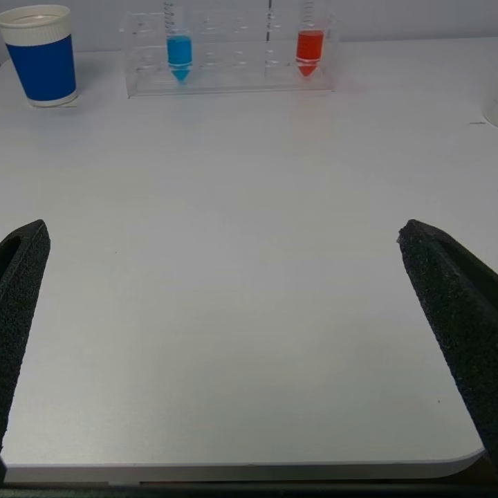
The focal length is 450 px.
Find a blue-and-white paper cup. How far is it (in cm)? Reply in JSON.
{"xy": [34, 26], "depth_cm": 45.5}
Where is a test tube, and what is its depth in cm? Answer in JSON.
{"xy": [179, 45], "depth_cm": 50.4}
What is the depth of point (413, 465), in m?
0.20
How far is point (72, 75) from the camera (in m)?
0.52
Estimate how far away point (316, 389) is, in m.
0.23
